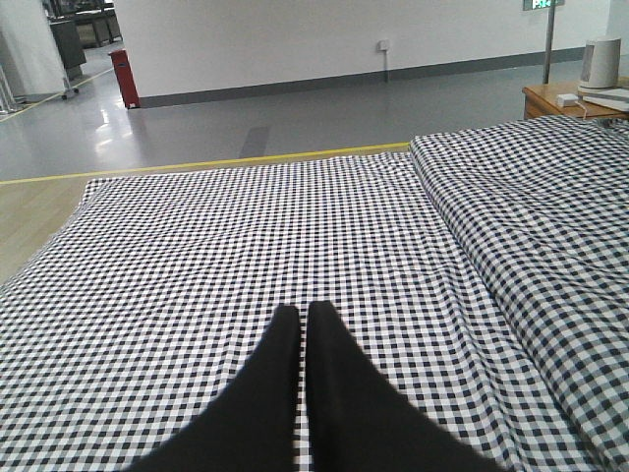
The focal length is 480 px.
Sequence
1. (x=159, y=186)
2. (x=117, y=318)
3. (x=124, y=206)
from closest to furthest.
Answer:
(x=117, y=318) → (x=124, y=206) → (x=159, y=186)

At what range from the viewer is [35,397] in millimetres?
751

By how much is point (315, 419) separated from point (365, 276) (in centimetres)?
83.9

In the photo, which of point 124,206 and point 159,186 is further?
point 159,186

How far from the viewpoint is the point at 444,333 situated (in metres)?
0.76

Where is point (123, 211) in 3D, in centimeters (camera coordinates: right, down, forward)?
(-49.3, -1.2, 134.9)

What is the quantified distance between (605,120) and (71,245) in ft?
4.77

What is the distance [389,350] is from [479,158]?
666mm

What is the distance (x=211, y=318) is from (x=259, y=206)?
451mm

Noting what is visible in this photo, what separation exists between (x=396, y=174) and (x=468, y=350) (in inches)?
28.00

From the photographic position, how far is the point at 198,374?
2.474ft

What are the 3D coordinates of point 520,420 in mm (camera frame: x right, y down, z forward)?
(272, 254, 614)

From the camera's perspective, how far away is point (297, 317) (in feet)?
0.35

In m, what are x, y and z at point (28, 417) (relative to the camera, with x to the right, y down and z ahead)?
(-0.401, 0.294, 0.719)

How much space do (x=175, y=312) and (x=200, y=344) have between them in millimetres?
116

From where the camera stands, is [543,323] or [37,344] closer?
[543,323]

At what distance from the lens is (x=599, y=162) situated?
1.09m

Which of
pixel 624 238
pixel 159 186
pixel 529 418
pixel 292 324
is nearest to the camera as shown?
pixel 292 324

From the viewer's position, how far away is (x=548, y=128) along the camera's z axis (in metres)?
1.30

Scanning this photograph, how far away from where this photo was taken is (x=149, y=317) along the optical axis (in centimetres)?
90.0

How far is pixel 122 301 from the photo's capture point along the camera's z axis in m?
0.96

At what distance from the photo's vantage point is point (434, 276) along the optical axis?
35.22 inches

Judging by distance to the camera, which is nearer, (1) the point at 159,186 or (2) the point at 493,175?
(2) the point at 493,175
